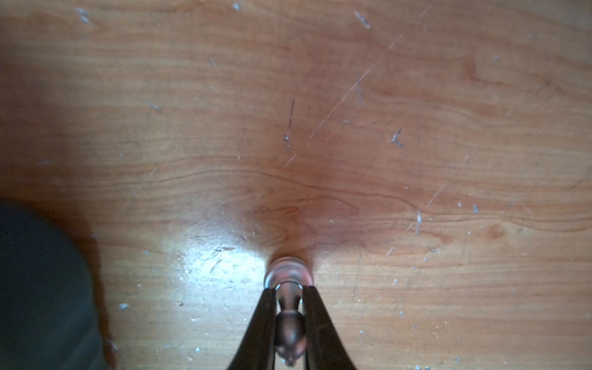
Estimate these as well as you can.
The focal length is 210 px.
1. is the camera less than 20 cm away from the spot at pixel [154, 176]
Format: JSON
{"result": true}
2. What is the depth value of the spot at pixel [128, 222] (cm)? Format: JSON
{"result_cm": 10.1}
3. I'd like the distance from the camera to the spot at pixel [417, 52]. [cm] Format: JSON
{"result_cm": 9.0}
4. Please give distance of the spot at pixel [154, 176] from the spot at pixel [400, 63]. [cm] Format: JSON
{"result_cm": 12.0}
